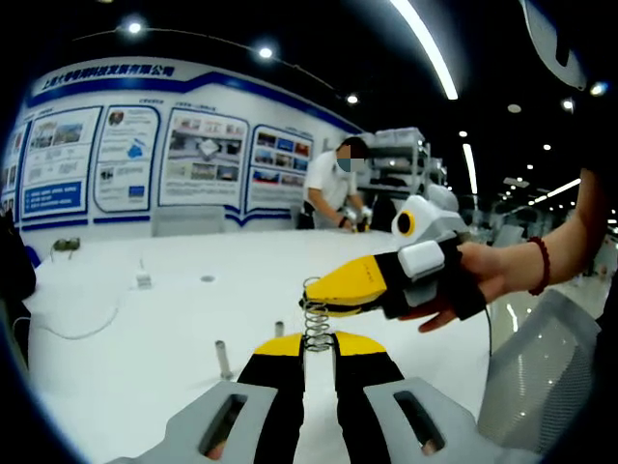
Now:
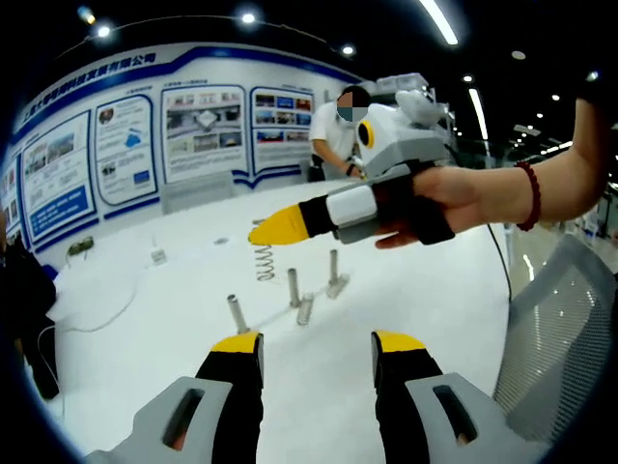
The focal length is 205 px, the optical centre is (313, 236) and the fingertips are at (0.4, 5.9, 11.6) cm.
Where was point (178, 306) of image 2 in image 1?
[161, 339]
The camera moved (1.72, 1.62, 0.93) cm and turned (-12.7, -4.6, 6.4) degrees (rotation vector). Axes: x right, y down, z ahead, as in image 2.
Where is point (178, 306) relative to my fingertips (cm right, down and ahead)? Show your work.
In image 1: (161, 339)
Lens distortion: too large to triangulate
Estimated depth ≈ 26.1 cm
Right of the camera ≈ -21.6 cm
Down from the camera ≈ 11.2 cm
Offset = (right, down, depth) - fingertips = (-21.6, 11.2, 26.1) - (0.4, 5.9, 11.6) = (-22.0, 5.3, 14.5) cm
Between the fingers? no
